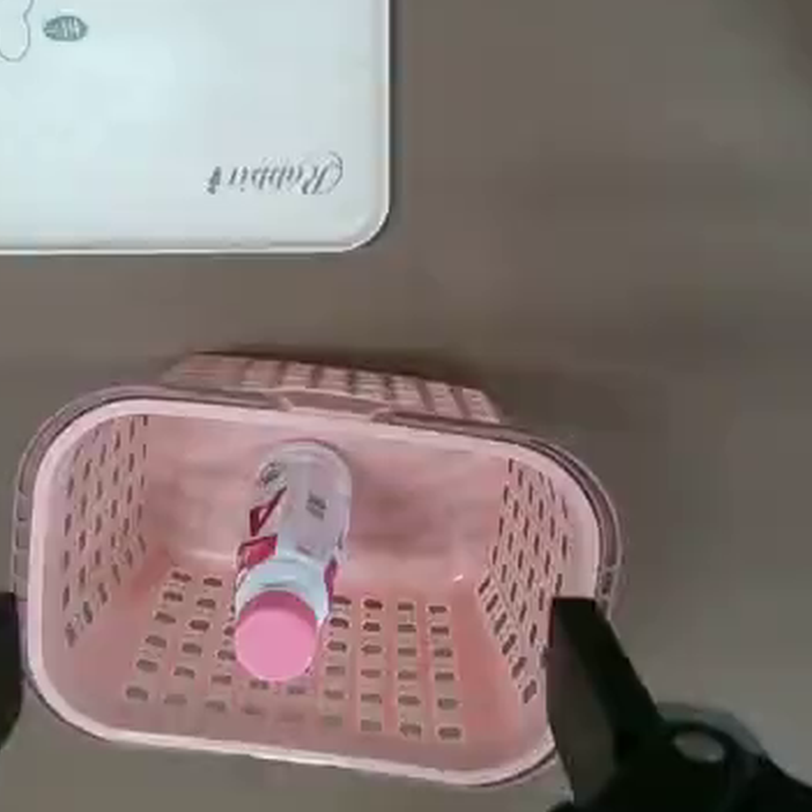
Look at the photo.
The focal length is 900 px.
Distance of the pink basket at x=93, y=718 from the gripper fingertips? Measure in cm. 38.1 cm
